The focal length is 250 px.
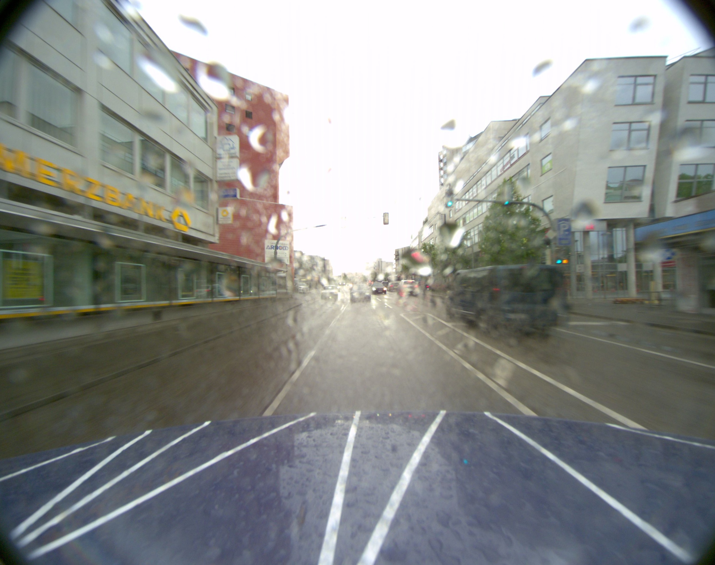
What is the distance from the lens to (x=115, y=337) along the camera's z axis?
291 inches

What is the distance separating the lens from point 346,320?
11.1 metres

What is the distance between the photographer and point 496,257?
24988 millimetres

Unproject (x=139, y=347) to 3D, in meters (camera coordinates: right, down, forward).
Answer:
(-5.93, 1.67, 6.79)

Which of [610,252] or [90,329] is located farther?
[610,252]

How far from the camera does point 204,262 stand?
11362 millimetres

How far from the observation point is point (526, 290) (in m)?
5.56

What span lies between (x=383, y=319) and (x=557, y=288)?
6764 mm

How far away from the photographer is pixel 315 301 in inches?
887

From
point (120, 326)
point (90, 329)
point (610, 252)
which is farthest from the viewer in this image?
point (610, 252)

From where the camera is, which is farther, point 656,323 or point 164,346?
point 656,323

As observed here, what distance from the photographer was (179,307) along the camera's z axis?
9.87 metres

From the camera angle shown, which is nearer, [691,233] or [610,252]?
[691,233]

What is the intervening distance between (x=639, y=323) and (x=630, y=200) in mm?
21724

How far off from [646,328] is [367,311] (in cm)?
1073

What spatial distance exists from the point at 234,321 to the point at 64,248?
574cm

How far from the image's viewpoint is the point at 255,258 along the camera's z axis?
30364 mm

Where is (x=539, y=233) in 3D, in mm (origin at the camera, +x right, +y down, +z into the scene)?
(17281, -4958, 24067)

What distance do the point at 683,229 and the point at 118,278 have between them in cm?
1821

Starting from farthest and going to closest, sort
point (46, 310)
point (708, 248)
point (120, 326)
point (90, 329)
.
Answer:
1. point (708, 248)
2. point (120, 326)
3. point (90, 329)
4. point (46, 310)

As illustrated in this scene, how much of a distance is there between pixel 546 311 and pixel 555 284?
1.98ft

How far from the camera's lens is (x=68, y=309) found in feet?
22.0

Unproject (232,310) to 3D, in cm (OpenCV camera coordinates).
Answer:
(-722, 145, 1432)
